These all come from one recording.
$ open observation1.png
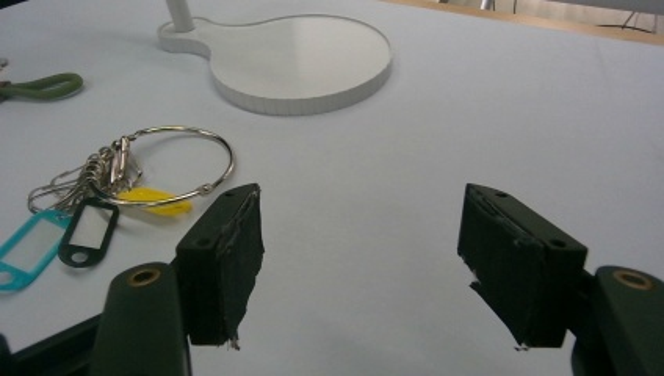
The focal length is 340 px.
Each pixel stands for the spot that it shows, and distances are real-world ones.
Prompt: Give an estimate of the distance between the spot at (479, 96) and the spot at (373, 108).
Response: 0.091 metres.

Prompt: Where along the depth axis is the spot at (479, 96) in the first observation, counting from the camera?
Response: 0.281 metres.

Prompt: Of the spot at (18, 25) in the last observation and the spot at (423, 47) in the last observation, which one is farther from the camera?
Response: The spot at (18, 25) in the last observation.

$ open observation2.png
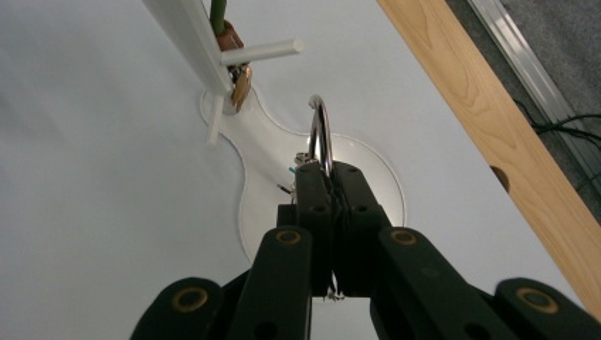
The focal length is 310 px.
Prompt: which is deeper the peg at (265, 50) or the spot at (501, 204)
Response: The spot at (501, 204).

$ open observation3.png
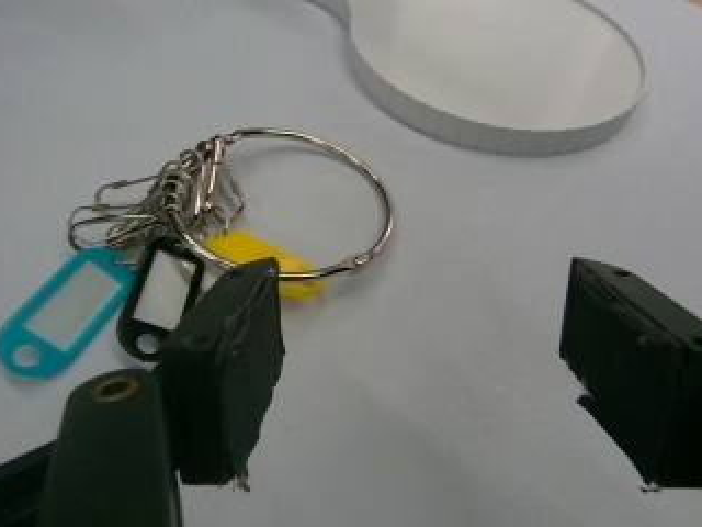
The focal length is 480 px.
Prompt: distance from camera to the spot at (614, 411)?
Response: 0.079 metres.

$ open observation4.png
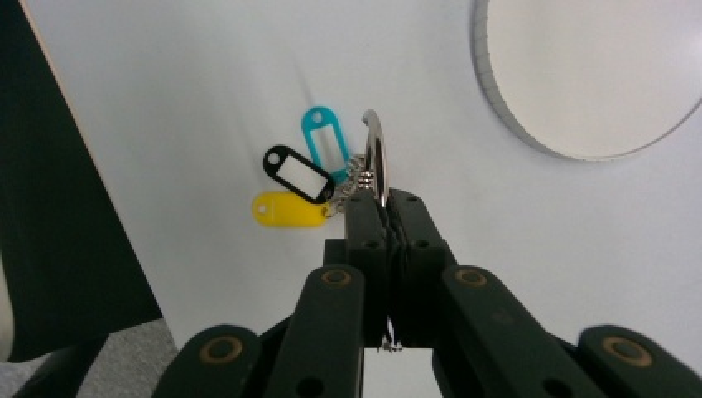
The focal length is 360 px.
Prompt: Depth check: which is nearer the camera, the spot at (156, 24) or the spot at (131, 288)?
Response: The spot at (156, 24).

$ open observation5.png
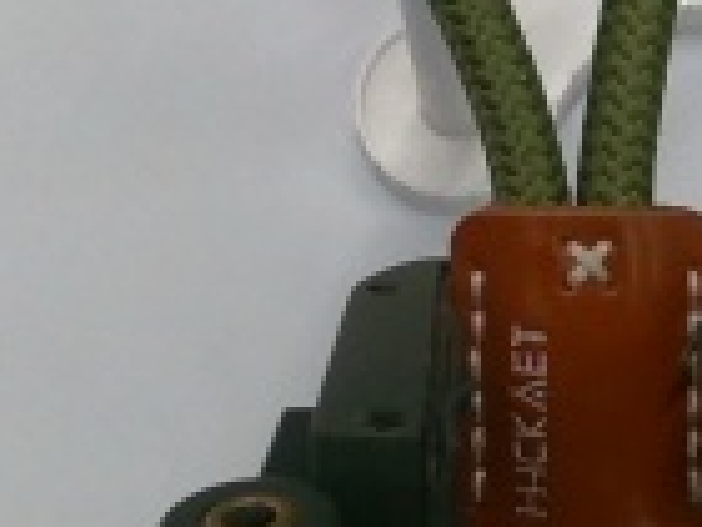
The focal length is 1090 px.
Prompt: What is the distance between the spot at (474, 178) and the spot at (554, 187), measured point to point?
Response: 0.213 metres.

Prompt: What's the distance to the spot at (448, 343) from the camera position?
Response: 0.098 metres.

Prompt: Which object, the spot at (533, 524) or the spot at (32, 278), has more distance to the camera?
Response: The spot at (32, 278).

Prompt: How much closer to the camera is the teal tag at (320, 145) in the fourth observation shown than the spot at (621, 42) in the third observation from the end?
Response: 0.048 metres.

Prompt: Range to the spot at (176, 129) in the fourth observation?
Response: 0.212 metres.

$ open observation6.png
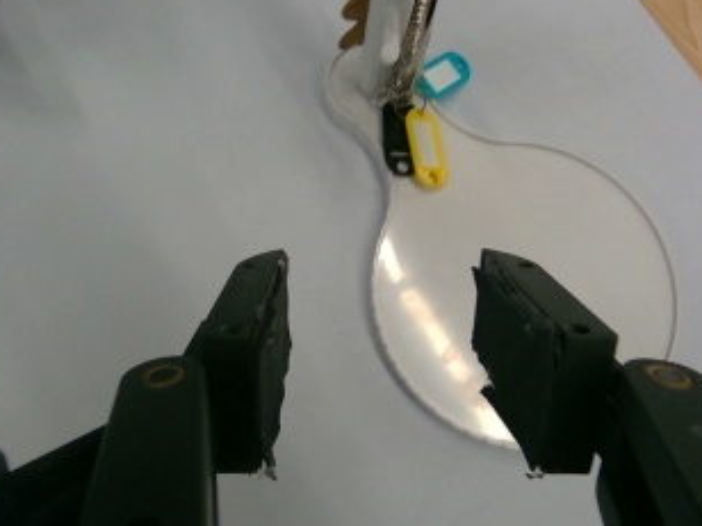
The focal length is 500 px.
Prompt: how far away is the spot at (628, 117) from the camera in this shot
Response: 0.309 metres.

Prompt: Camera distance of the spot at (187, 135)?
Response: 0.290 metres.

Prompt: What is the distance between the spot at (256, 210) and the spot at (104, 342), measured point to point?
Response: 0.109 metres.

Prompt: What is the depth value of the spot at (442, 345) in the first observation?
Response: 0.153 metres.

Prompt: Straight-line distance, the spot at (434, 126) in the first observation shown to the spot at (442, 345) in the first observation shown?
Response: 0.160 metres.

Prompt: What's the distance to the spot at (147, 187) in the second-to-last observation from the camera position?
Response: 0.341 metres.

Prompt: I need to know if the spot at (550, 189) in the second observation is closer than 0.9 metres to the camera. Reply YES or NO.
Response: YES.

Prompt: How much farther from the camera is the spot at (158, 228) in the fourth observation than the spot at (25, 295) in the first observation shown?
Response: 0.047 metres.

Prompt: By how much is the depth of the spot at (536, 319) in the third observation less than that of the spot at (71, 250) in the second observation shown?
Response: 0.122 metres.

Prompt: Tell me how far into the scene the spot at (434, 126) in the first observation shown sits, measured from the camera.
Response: 0.258 metres.

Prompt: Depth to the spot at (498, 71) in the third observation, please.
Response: 0.247 metres.

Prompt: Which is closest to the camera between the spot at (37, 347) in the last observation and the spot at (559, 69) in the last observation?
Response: The spot at (37, 347) in the last observation.

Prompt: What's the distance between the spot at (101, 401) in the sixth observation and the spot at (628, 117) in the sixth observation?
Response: 0.349 metres.

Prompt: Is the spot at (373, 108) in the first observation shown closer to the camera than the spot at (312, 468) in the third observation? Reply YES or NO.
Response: NO.

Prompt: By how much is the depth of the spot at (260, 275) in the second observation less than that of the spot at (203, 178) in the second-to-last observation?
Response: 0.280 metres.

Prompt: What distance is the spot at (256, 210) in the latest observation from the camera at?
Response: 0.283 metres.

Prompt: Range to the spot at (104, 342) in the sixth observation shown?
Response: 0.263 metres.

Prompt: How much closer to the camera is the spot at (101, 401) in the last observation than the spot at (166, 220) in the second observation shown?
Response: 0.049 metres.

